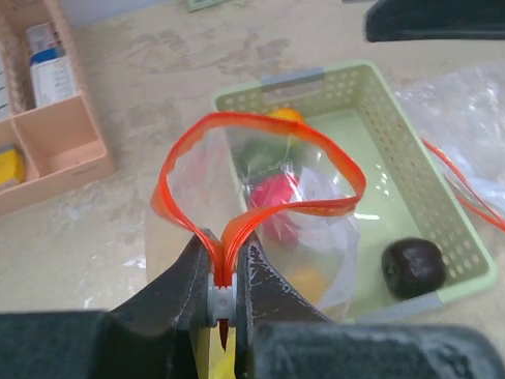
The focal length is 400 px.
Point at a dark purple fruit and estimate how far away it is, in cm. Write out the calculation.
Location: (412, 263)
Opposite edges: (384, 276), (441, 257)
Span in the image = √((441 - 384)² + (276 - 257)²) = 60 px
Real span ≈ 5.9 cm
Depth = focal length · real span / span in the image = 400 · 5.9 / 60 = 39.3 cm
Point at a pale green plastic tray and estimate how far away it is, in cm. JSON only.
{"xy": [345, 100], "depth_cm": 54.7}
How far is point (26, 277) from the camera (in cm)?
45.1
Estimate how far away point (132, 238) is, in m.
0.473
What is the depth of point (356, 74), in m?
0.508
